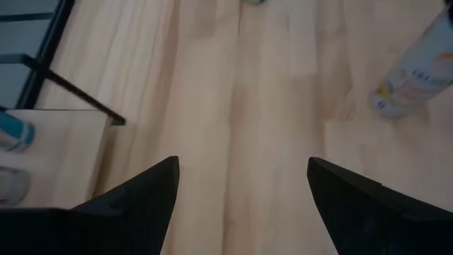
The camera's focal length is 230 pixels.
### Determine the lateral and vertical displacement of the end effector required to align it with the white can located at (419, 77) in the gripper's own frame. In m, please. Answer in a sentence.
The sideways and vertical offset from the gripper's axis to the white can located at (419, 77) is 0.190m to the right and 0.026m up.

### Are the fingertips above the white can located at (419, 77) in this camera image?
No.

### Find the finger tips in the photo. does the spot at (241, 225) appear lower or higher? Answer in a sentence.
The spot at (241, 225) is lower in the photo.

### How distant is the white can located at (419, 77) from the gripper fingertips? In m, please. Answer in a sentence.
From the fingertips, the distance to the white can located at (419, 77) comes to 0.242m.

